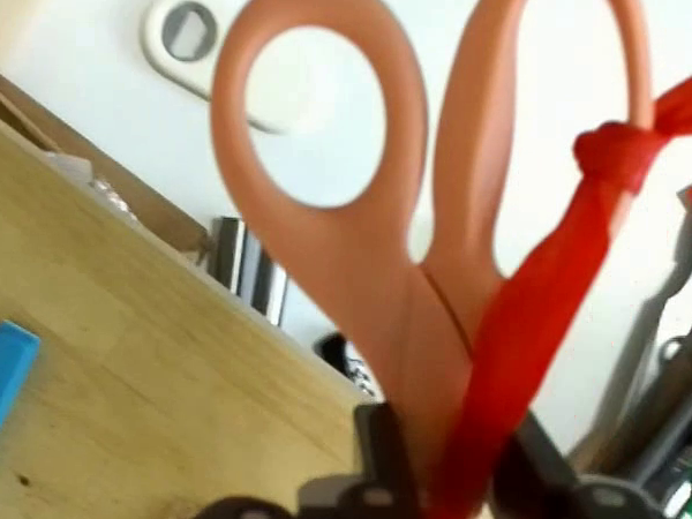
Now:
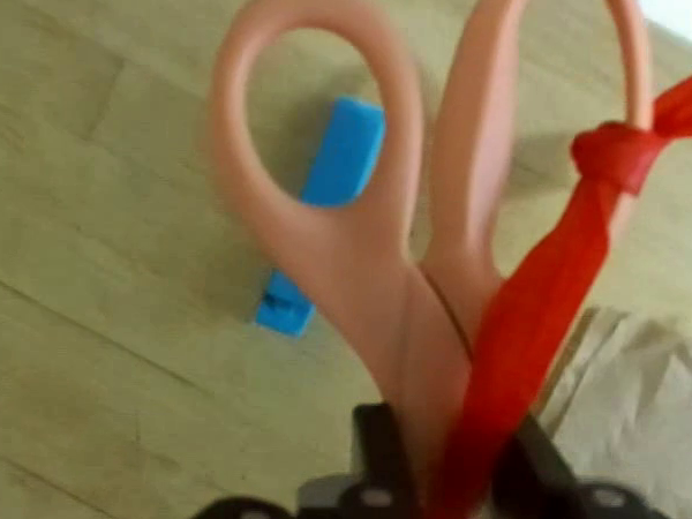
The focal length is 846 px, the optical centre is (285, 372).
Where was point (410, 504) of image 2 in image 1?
on the gripper
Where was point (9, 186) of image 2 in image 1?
out of view
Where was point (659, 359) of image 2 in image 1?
out of view
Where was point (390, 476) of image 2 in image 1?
on the gripper
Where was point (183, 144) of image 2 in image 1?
out of view
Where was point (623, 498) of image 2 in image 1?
on the gripper
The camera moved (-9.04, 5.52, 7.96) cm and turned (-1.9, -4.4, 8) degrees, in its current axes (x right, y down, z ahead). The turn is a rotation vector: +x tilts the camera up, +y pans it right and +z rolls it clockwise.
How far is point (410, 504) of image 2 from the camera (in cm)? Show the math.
In image 1: it moves with the camera, so can't triangulate
Depth ≈ 12.7 cm
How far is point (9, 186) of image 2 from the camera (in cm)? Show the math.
In image 1: out of view, so can't triangulate
Depth ≈ 23.4 cm
